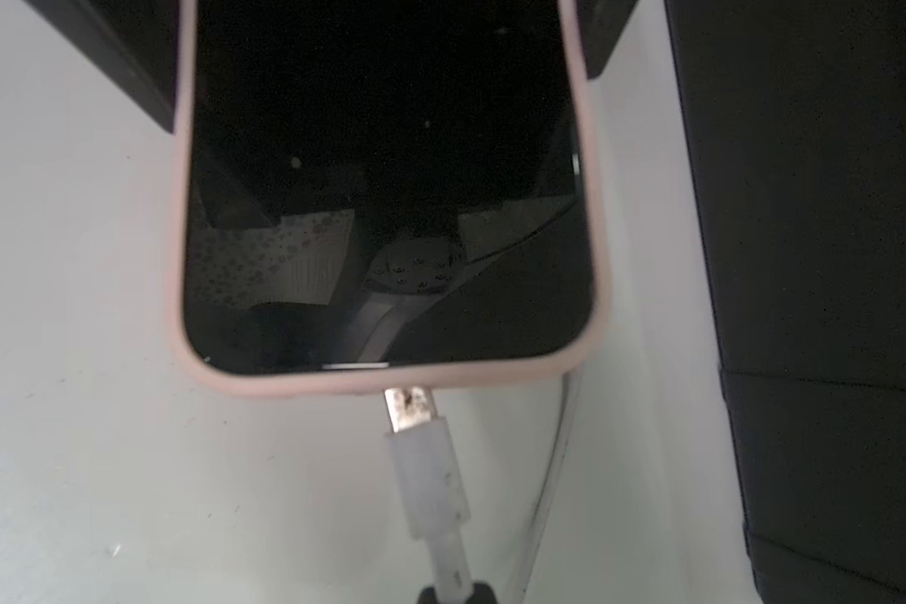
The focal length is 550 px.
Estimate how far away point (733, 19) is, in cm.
20.7
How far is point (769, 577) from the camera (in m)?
0.245
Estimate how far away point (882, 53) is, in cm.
16.4
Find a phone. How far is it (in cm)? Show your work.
Location: (389, 216)
Edge pixels: (177, 111), (591, 111)
Span in pixels = 591 − 177 = 414 px
Actual span ≈ 6.7 cm
Distance = focal length × actual span / span in pixels = 550 × 6.7 / 414 = 8.9 cm
